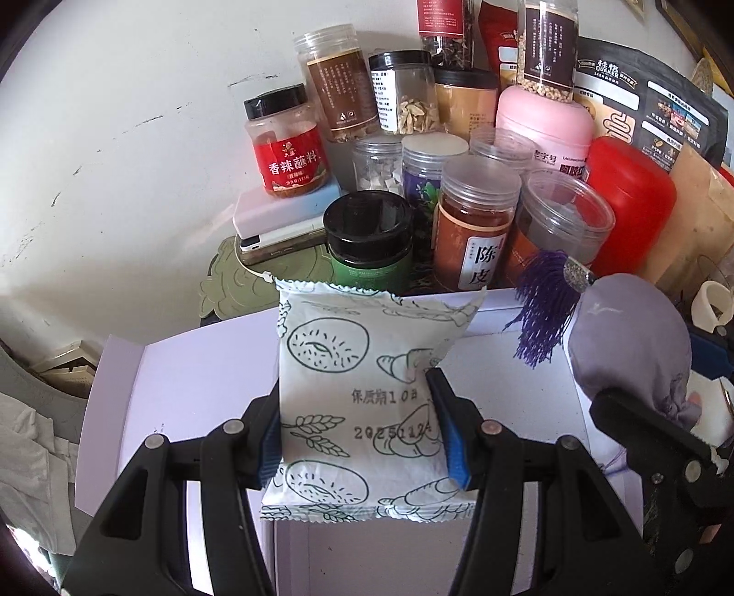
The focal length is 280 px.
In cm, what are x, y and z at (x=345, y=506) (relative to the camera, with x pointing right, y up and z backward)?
(-0.6, -7.0, -7.4)

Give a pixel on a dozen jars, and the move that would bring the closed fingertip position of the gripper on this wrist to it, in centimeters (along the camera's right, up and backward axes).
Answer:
[472, 220], offset (7.6, 8.7, -4.9)

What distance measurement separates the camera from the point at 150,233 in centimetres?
30.1

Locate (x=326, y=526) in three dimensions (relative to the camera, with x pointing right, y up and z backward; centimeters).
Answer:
(-2.5, -15.8, -14.4)

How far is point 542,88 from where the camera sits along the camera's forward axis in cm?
16.2

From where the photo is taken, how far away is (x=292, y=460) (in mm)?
79

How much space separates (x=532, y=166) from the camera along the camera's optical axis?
19.0 centimetres

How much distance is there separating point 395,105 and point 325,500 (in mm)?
277

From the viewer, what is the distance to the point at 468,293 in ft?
0.61

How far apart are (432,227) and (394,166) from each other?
7.0 cm

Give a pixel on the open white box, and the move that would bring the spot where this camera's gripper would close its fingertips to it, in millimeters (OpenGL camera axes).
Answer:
[193, 380], offset (-131, -32, -53)

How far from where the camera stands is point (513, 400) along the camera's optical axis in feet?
0.61

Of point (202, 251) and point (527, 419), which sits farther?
point (202, 251)

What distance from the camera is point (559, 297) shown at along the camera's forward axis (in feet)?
0.33

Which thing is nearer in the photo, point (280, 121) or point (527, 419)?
point (527, 419)

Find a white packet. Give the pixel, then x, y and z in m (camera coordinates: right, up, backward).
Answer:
(363, 366), at (0.000, -0.022, -0.085)

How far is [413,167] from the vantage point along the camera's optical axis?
0.704ft

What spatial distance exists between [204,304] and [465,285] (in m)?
0.27

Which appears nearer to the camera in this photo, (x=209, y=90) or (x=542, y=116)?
(x=542, y=116)

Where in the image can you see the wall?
(138, 114)

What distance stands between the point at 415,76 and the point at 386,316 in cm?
23.0
